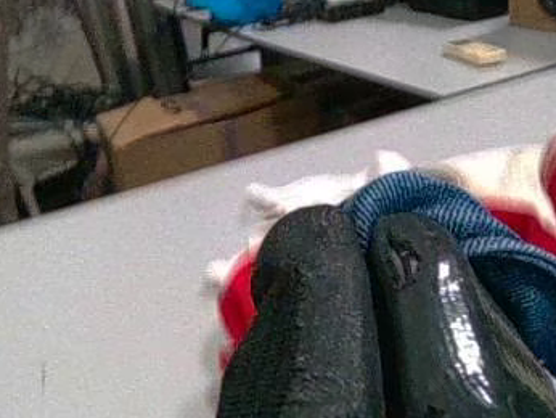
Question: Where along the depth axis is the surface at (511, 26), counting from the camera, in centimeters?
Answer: 109cm.

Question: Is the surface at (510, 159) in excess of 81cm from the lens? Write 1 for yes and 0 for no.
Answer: 0

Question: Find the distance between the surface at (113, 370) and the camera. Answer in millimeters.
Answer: 439mm.

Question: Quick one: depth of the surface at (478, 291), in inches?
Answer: 3in.

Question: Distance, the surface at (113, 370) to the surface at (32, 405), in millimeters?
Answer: 52mm.

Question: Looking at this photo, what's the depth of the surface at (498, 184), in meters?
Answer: 0.47m.

